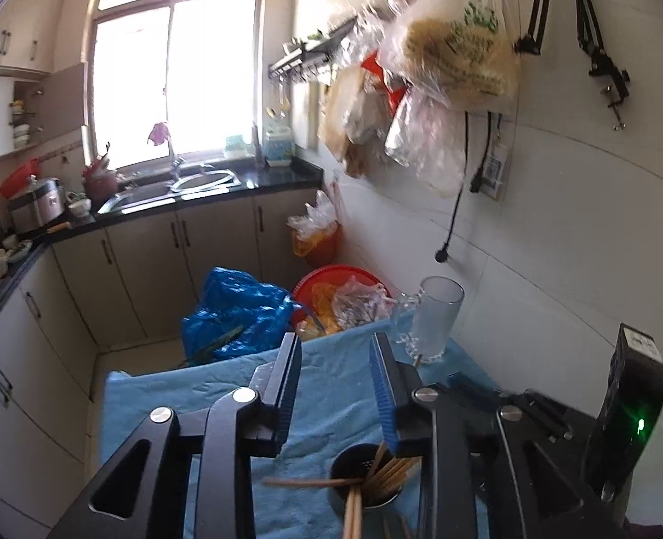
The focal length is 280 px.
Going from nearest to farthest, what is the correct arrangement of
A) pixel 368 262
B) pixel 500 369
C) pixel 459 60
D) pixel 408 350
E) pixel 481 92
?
pixel 459 60 < pixel 481 92 < pixel 408 350 < pixel 500 369 < pixel 368 262

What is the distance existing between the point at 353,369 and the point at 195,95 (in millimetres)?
1751

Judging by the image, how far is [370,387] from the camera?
1.491 feet

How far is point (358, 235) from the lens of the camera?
1.116 m

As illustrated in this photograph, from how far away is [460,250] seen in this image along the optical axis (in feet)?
2.128

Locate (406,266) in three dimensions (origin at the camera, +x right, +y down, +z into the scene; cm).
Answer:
(23.5, -0.8, 87.0)

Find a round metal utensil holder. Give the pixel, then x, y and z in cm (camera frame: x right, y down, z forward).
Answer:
[368,481], at (4.1, 23.9, 25.1)

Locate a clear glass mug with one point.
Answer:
(433,318)

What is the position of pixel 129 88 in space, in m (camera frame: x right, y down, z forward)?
(-1.250, -1.105, 1.127)

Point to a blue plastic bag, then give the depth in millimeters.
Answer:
[233,316], 776 millimeters

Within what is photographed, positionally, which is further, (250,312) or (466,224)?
(250,312)

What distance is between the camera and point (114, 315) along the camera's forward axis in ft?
3.841

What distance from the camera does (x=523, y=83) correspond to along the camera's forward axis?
35.8cm

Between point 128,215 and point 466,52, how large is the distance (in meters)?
1.317

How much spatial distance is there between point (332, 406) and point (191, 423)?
0.397 m

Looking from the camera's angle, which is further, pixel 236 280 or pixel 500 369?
pixel 236 280

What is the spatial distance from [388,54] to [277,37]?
1436mm

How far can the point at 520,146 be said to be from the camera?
0.422 meters

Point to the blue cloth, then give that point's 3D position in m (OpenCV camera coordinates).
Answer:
(329,403), at (-0.003, 0.218, 0.425)

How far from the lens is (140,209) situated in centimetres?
102.2

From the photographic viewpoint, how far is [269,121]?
1465mm

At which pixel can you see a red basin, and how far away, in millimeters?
(339, 288), 957 millimeters
